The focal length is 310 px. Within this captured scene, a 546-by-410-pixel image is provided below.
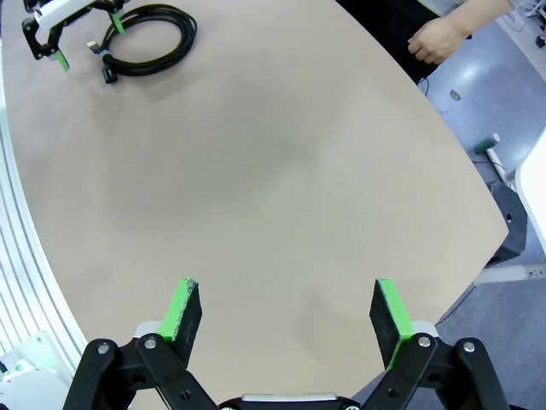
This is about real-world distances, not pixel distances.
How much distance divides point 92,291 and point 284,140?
0.304m

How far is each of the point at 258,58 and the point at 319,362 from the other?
0.417 meters

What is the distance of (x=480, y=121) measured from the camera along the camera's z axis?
1558 mm

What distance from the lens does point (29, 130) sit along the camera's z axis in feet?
1.134

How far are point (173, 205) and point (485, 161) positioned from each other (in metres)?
1.786

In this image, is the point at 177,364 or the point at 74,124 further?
the point at 74,124

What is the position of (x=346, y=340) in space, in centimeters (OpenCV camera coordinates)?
(8.7, 15.3, 34.0)

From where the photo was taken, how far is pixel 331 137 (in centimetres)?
39.8

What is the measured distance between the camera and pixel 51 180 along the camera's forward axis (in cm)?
33.6

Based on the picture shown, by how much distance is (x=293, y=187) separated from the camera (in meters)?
0.375

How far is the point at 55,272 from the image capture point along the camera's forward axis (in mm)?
311

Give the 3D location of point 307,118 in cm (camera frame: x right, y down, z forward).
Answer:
(4.5, -12.5, 39.9)

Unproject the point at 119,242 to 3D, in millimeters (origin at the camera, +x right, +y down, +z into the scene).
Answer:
(-182, 36, 333)

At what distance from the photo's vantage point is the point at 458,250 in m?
0.387

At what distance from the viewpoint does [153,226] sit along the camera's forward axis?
0.342 meters

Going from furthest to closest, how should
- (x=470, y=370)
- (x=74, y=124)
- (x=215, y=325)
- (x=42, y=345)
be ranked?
(x=42, y=345) → (x=74, y=124) → (x=215, y=325) → (x=470, y=370)

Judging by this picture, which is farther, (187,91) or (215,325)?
(187,91)

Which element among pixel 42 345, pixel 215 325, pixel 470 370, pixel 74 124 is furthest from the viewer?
pixel 42 345

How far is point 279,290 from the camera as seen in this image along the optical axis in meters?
0.344

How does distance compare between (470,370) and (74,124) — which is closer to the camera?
(470,370)

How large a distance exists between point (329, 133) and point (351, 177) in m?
0.066

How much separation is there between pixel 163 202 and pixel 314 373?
0.270m

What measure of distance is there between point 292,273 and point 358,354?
0.131 m
